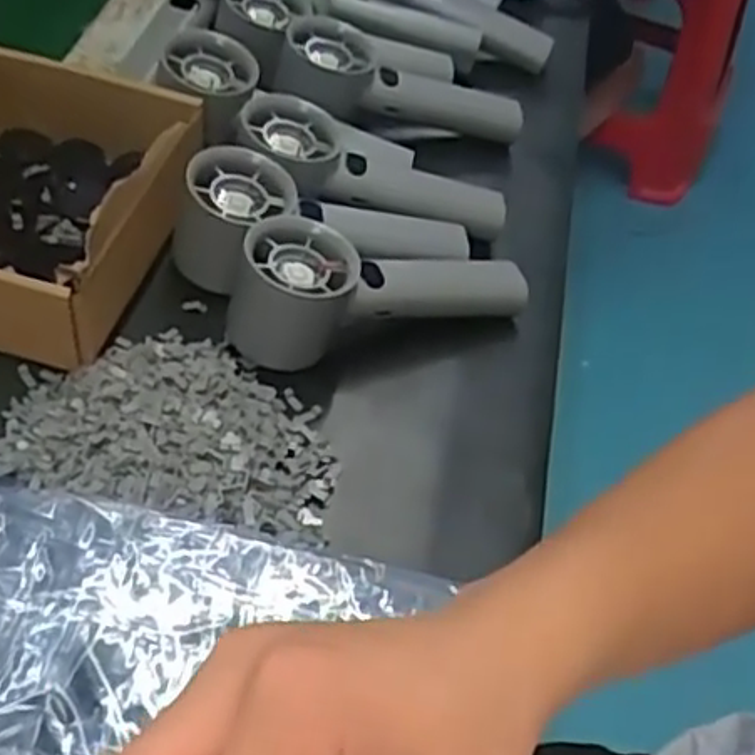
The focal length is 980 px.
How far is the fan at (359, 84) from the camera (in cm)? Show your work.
Endpoints: (284, 43), (513, 142)
Physical span ≈ 15.7 cm
Apparent span = √((513 − 284)² + (142 − 43)²) = 249 px
Distance = focal length × physical span / apparent span = 980 × 15.7 / 249 = 61.8 cm
